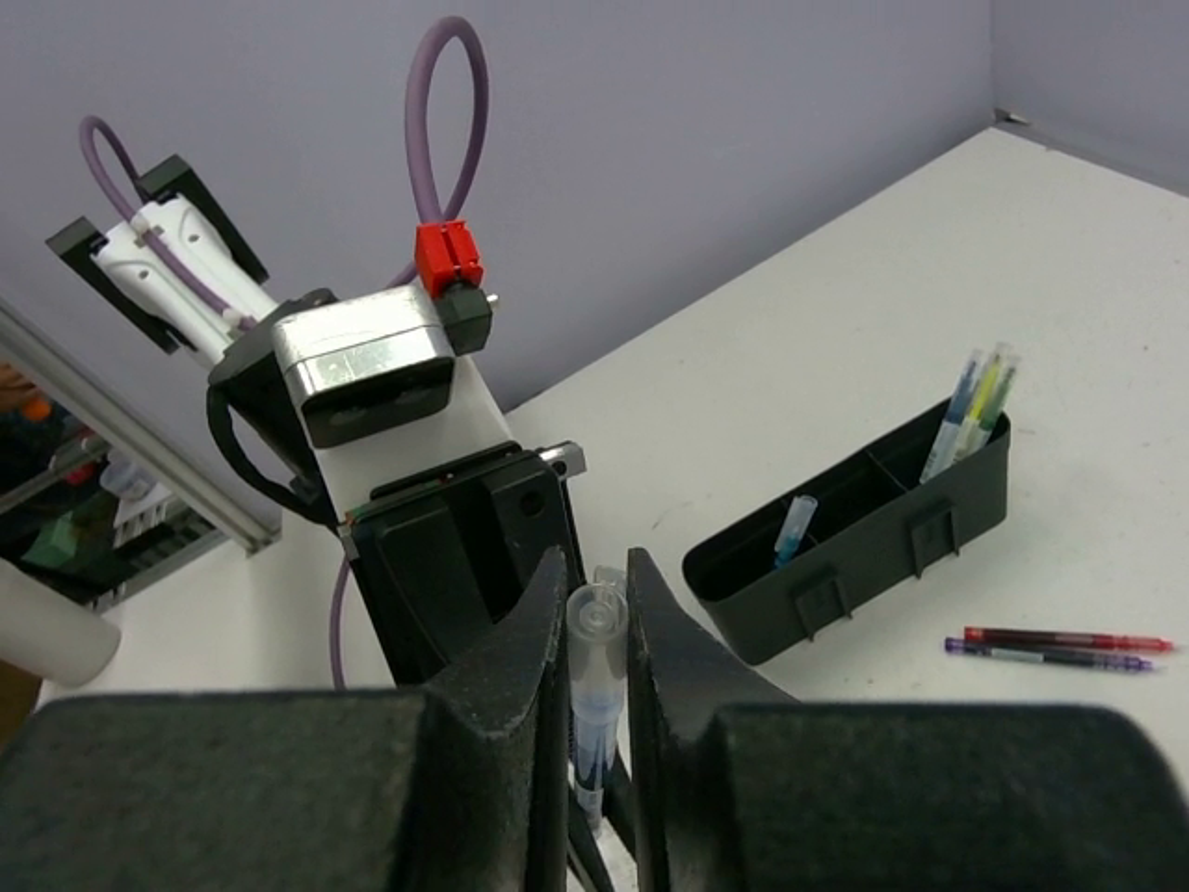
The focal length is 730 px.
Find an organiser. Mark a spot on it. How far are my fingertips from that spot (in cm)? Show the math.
Where the fingertips would meet: at (602, 545), depth ≈ 14.9 cm
Organiser: at (846, 558), depth ≈ 48.9 cm
Forward = object depth − fingertip depth = 48.9 − 14.9 = 34.0 cm
Right of the fingertips ≈ 16.0 cm
Down from the fingertips ≈ 5.0 cm
Total distance = √(forward² + right² + down²) = √(34.0² + 16.0² + 5.0²) = 37.9 cm
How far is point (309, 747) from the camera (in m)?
0.03
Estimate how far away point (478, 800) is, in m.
0.04
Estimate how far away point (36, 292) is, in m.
0.65
